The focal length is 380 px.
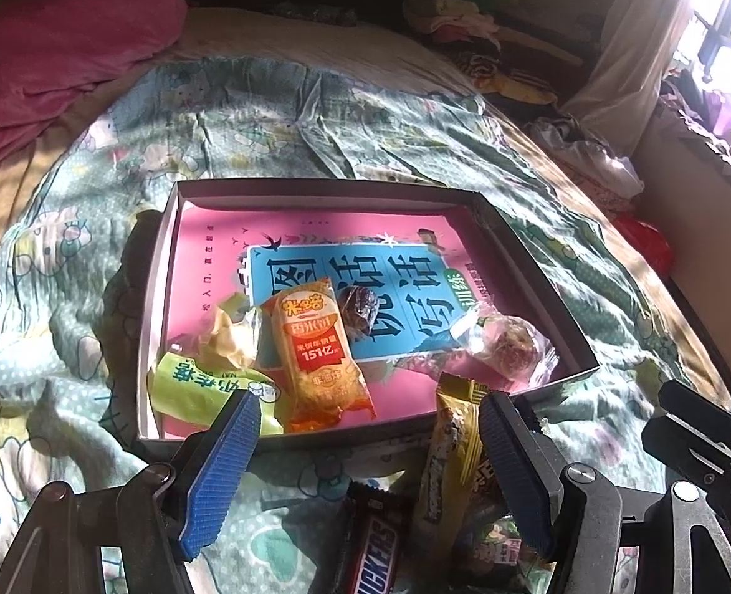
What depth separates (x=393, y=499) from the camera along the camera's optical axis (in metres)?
0.187

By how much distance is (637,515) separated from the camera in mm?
60

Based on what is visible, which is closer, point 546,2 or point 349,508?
point 349,508

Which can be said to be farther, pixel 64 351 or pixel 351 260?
pixel 351 260

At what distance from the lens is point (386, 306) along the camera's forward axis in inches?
11.23

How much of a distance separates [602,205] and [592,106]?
0.558 meters

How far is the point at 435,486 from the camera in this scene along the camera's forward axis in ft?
0.551

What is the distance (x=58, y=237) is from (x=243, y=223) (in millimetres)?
166

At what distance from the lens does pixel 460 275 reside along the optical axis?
33.0 cm

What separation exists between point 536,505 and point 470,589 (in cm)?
13.2

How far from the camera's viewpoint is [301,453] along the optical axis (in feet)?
0.621

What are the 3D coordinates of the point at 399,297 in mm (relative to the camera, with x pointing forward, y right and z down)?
(295, 26, 0)

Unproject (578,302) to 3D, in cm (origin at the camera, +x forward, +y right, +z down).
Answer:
(33.7, 20.9, 0.6)

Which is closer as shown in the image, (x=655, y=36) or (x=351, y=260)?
(x=351, y=260)

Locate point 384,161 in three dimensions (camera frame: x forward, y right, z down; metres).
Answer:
(0.463, 0.024, -0.170)

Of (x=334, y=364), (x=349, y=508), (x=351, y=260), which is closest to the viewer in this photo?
(x=349, y=508)

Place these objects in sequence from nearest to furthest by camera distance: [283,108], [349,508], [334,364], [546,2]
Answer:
1. [349,508]
2. [334,364]
3. [283,108]
4. [546,2]

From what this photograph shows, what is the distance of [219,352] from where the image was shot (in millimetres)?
199

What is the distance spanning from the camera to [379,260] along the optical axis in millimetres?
318

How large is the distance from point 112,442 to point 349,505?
12.7 cm

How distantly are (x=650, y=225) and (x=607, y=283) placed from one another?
1307mm

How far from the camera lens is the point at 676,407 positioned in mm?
162

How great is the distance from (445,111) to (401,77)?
0.267 metres
